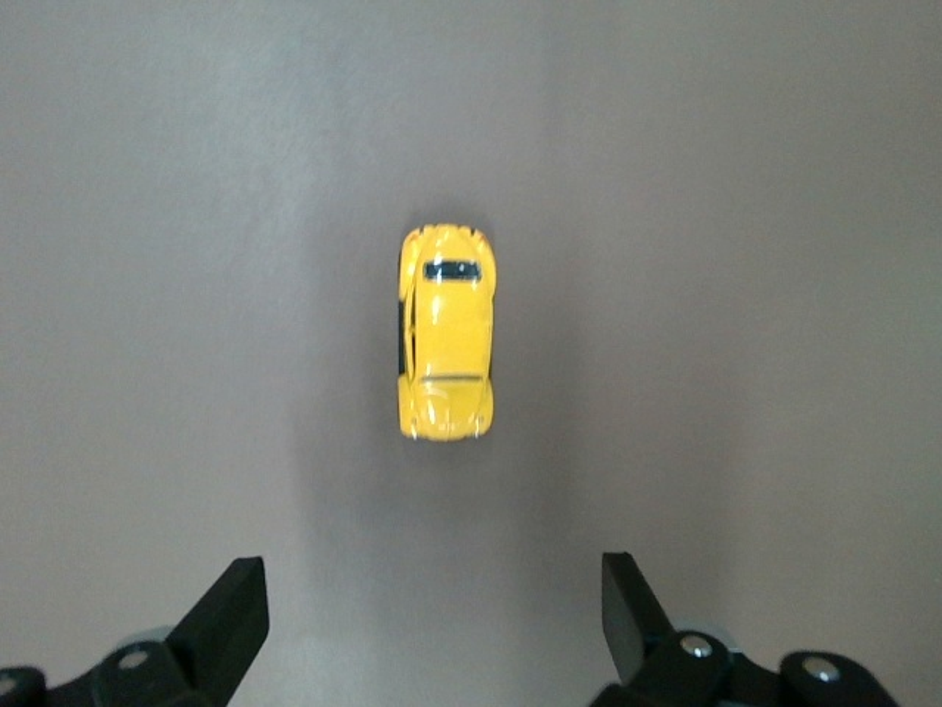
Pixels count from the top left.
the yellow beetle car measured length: 105mm
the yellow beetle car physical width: 44mm
